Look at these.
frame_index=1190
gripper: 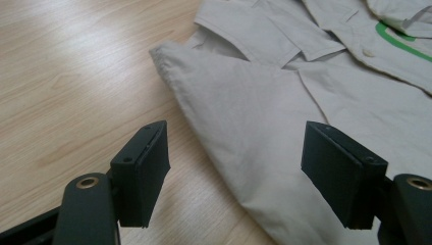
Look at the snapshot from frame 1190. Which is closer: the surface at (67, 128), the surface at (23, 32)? the surface at (67, 128)
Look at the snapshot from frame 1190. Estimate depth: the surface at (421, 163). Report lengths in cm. ~13.5 centimeters
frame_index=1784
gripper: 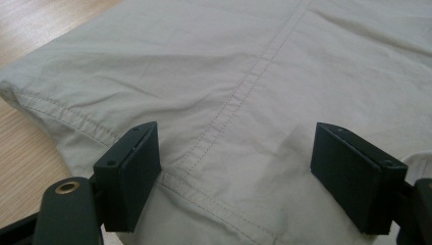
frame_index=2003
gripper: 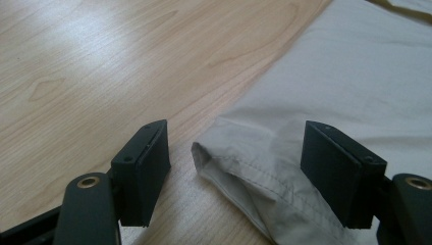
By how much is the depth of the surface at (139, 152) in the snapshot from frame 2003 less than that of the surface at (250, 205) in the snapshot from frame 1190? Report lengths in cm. 4.3 centimeters
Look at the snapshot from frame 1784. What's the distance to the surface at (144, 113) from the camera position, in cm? ~11.3 centimeters
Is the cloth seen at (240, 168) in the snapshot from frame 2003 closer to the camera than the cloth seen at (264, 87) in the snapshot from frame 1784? yes
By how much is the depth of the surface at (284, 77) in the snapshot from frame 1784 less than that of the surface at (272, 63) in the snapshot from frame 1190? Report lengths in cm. 4.3 centimeters
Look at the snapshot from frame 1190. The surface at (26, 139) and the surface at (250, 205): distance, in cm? ~13.8 centimeters
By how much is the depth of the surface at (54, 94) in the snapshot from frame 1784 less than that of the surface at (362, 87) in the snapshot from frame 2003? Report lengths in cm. 2.7 centimeters
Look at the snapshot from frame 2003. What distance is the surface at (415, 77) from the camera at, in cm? ~13.2 centimeters
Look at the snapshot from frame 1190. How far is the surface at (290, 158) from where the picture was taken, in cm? ~13.4 centimeters
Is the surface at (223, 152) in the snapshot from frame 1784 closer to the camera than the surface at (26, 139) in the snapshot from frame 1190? yes
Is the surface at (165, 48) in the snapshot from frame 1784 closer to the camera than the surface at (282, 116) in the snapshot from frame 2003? no
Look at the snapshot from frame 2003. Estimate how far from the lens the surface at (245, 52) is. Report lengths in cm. ~14.5 centimeters
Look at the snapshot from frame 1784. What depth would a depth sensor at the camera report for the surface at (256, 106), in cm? ~12.2 centimeters
